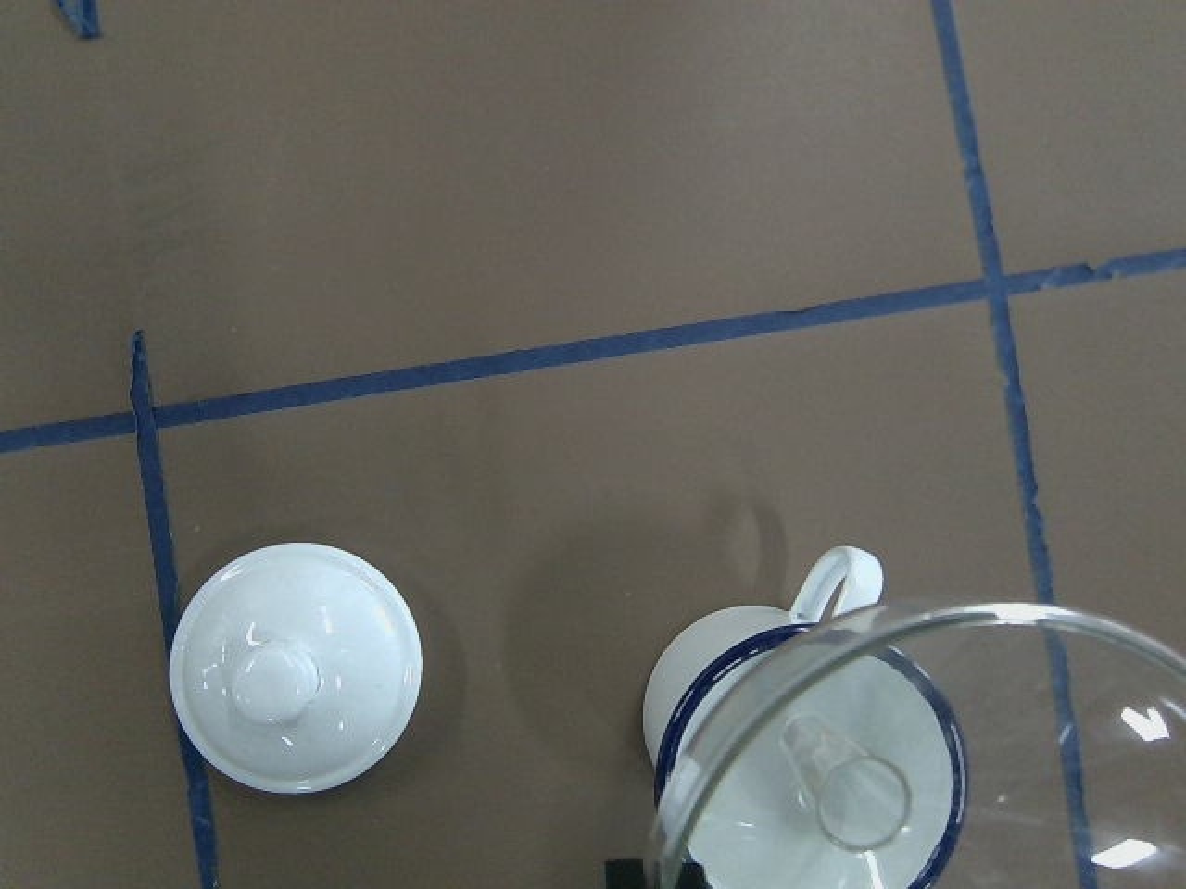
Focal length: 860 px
Let's figure out how wide the white domed lid at x=293, y=667 is.
10.5 cm
For this image, determine the depth of the white domed lid at x=293, y=667.
34.2 cm
